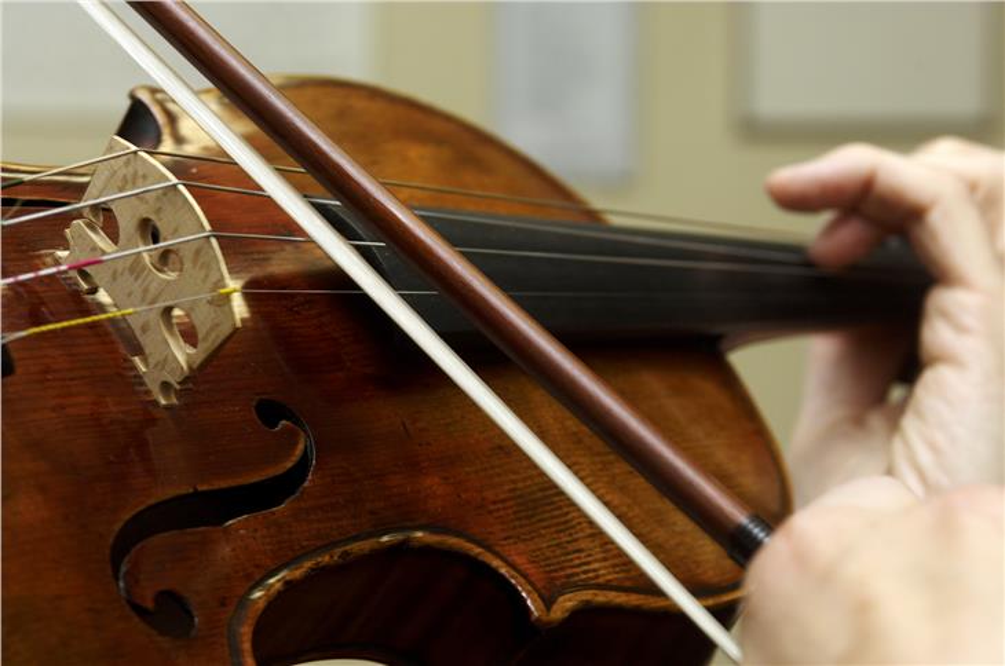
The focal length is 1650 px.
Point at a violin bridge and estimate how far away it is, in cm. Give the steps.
Position in the image: (153, 269)
Edges: (112, 139), (189, 376)
Size in the image = sqrt((189 - 112)^2 + (376 - 139)^2) = 249 px
Physical size ≈ 3.8 cm
Distance = focal length * physical size / size in the image = 1650 * 3.8 / 249 = 25.2 cm
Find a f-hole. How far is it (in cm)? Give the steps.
Position in the image: (207, 515)
Edges: (127, 603), (303, 421)
Size in the image = sqrt((303 - 127)^2 + (603 - 421)^2) = 253 px
Physical size ≈ 3.9 cm
Distance = focal length * physical size / size in the image = 1650 * 3.9 / 253 = 25.4 cm
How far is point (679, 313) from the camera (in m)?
0.34
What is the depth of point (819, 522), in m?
0.23
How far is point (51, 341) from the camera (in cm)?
24.8
